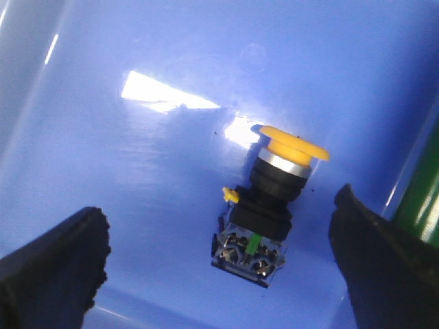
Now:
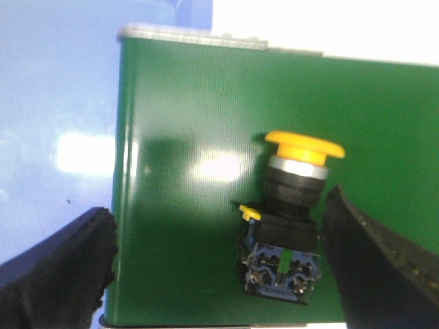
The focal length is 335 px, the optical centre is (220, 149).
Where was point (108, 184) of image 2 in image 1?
[345, 131]
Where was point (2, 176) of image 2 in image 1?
[240, 82]
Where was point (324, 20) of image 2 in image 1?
out of view
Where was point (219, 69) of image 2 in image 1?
out of view
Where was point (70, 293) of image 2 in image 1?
on the gripper
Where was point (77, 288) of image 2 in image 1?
on the gripper
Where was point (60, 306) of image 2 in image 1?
on the gripper
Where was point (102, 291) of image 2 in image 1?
on the gripper
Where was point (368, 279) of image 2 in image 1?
on the gripper
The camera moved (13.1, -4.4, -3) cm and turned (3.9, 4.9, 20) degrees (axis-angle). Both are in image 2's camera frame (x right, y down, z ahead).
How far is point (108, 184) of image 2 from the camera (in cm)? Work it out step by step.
In image 1: (345, 131)
Lens distortion: small
With the camera's turn undone = (345, 131) rotated by (-3.9, -4.9, -20) degrees = (304, 118)
Shift in x = 304 - 108 = 196 px
Pixels from centre = 304 - 220 = 84 px
Depth = (focal length · move right - pixels from centre · move ahead) / shift = (335 · 13.1 - 84 · (-3)) / 196 = (4388.5 - (-252)) / 196 = 4640.5 / 196 = 23.7 cm
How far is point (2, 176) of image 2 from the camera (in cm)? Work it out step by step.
In image 1: (240, 82)
Lens distortion: small
With the camera's turn undone = (240, 82) rotated by (-3.9, -4.9, -20) degrees = (192, 107)
Shift in x = 192 - 2 = 190 px
Pixels from centre = 192 - 220 = -28 px
Depth = (focal length · move right - pixels from centre · move ahead) / shift = (335 · 13.1 - (-28) · (-3)) / 190 = (4388.5 - 84) / 190 = 4304.5 / 190 = 22.7 cm
